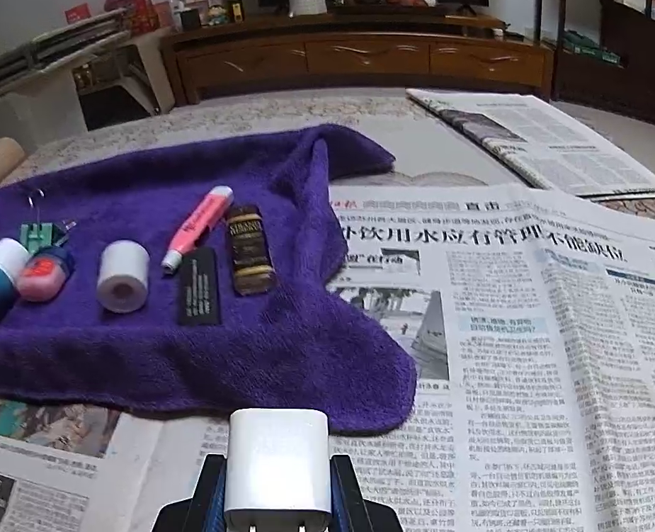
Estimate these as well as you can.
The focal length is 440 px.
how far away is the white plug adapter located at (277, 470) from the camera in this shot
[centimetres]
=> roughly 9.7 centimetres
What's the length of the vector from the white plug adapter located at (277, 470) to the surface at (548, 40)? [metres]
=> roughly 2.394 metres
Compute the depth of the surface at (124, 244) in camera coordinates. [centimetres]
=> roughly 22.8 centimetres
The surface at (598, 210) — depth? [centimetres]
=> roughly 29.1 centimetres
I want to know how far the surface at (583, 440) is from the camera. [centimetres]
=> roughly 15.3 centimetres
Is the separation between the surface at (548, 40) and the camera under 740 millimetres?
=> no
